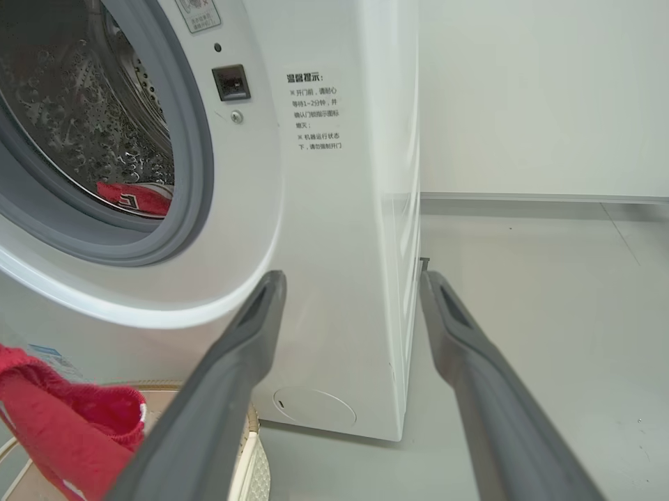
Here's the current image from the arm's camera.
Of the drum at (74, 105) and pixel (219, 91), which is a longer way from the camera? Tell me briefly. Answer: The drum at (74, 105) is deeper.
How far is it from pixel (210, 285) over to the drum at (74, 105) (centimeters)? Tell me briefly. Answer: Straight line: 40.0 centimeters.
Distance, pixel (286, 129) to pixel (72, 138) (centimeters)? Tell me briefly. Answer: Somewhere around 42.1 centimeters.
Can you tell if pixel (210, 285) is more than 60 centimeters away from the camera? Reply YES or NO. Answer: NO
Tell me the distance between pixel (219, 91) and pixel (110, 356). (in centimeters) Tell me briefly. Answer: 40.8 centimeters
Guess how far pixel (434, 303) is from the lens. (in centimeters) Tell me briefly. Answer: Pixel (434, 303) sits about 9.1 centimeters away.
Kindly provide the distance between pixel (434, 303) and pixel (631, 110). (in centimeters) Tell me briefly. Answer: approx 79.7 centimeters
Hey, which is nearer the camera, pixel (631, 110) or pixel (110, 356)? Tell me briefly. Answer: Looks like pixel (110, 356).
